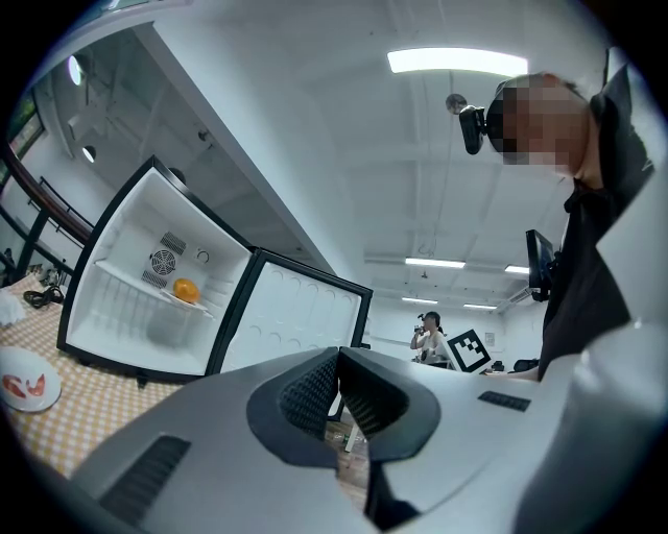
[request] Given the point at column 404, row 309 and the point at column 287, row 188, return the one closer to the camera.
[reply] the point at column 287, row 188
[request] Distance of the point at column 287, row 188 relative to the point at column 312, row 227 (metres)?
[reply] approximately 0.67 meters
[request] For this image, determine the depth of the point at column 415, row 220. Answer in metres.
[reply] approximately 2.92 meters
[request] How far back from the lens is the point at column 302, row 332 (metres)?
[reply] approximately 0.44 meters
[request] How far does the camera sit from the point at column 366, row 153 (metres)?
[reply] approximately 2.17 meters
[request] Compute the depth of the point at column 312, row 227 in camera coordinates. Answer in metres.
[reply] approximately 2.17 meters
[request] Does the point at column 225, row 260 fall at a range of less than 0.3 meters from the camera?
[reply] no
[request] How far is the point at column 415, row 220 located from the point at column 366, row 153 (metres)?
[reply] approximately 1.60 meters
